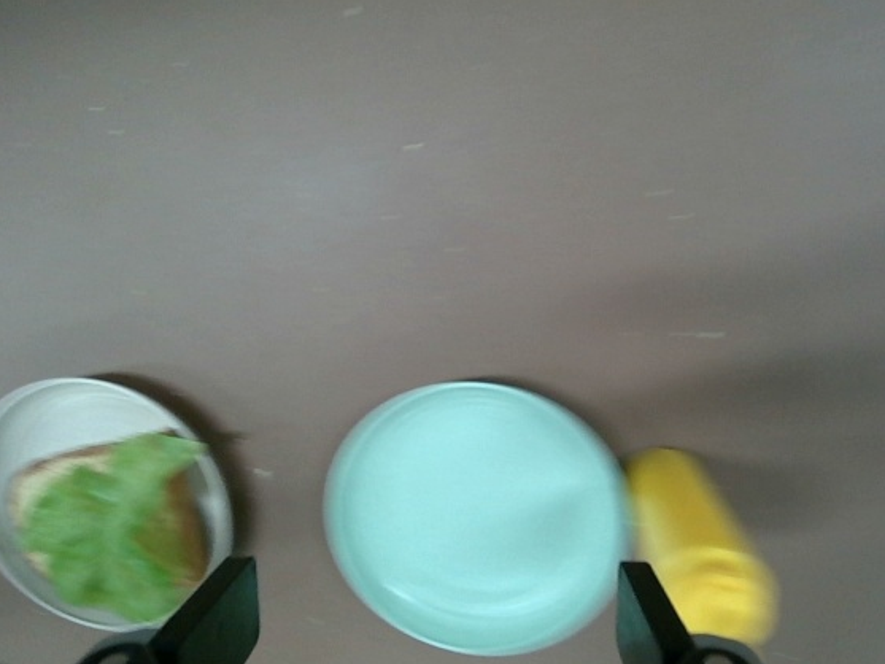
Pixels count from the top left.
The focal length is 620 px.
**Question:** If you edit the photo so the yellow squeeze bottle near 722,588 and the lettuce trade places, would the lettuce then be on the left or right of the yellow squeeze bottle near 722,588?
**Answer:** right

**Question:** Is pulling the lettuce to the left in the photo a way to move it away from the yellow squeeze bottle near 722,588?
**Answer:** yes

